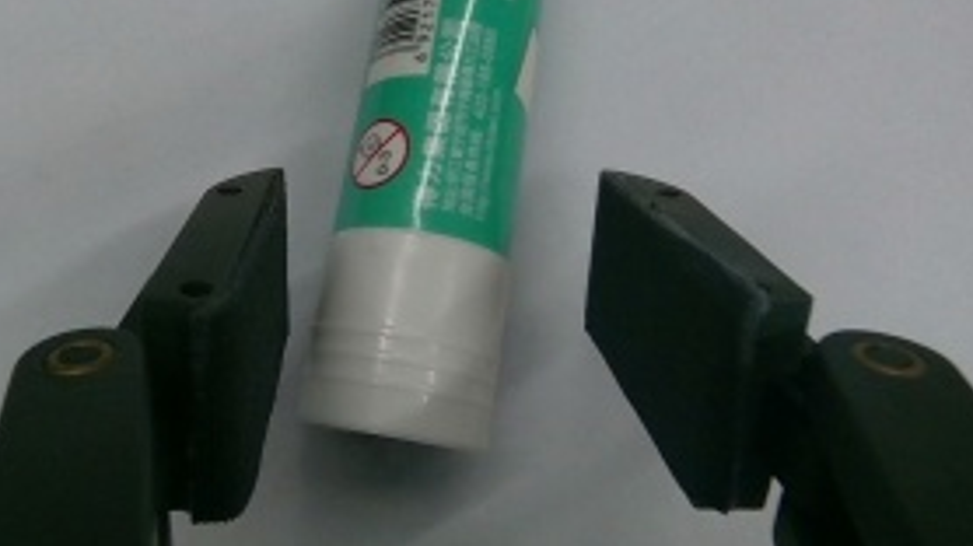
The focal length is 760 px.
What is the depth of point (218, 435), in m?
0.073
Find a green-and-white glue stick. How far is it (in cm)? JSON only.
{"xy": [442, 134], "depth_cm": 10.1}
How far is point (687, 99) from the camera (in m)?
0.130
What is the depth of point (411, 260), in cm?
9.8
